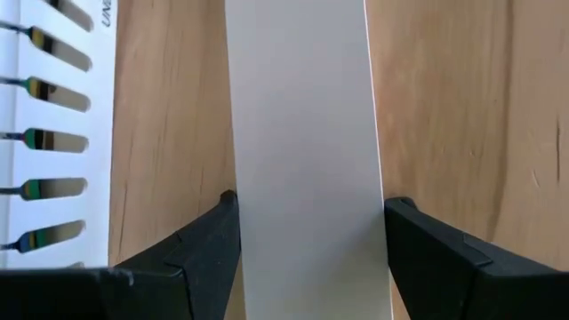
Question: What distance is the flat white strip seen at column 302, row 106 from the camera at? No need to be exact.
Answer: 0.10 m

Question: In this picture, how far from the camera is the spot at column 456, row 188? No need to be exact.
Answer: 0.09 m

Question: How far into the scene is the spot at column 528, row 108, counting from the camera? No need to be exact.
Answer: 0.09 m

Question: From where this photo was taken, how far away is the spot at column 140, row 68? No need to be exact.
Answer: 0.10 m

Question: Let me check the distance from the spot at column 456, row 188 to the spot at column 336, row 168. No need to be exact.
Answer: 0.04 m

